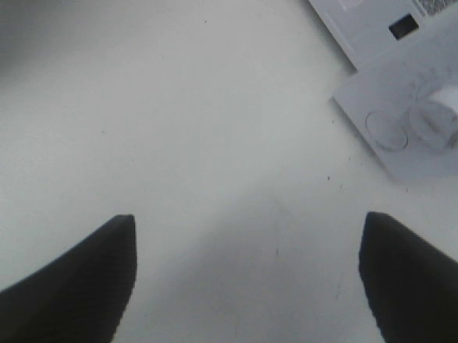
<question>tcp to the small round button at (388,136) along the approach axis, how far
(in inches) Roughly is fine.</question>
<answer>7 inches</answer>
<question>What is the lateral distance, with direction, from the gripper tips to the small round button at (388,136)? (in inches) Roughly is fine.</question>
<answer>right by 4 inches</answer>
